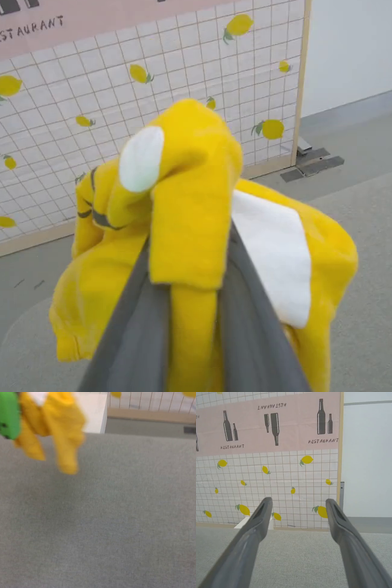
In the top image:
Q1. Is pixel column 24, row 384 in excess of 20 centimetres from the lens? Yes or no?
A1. yes

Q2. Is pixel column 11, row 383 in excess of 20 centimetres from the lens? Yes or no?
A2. yes

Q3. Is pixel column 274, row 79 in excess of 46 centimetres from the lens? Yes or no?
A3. yes

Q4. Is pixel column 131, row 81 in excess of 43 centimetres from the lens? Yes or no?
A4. yes

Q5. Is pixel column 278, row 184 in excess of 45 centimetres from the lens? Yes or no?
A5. yes

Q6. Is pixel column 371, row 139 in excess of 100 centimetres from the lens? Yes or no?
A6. yes

